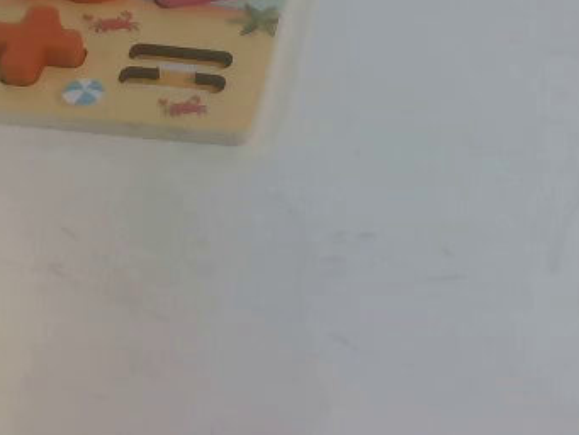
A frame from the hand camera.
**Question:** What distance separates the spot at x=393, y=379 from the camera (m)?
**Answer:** Maybe 0.268 m.

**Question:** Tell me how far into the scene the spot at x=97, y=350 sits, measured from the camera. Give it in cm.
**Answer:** 27.9 cm or so.

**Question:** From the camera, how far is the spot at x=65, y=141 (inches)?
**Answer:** The camera is 13.4 in from the spot at x=65, y=141.

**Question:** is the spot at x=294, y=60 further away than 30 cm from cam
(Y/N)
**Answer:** Y.

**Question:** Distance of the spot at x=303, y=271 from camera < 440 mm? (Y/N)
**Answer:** Y.

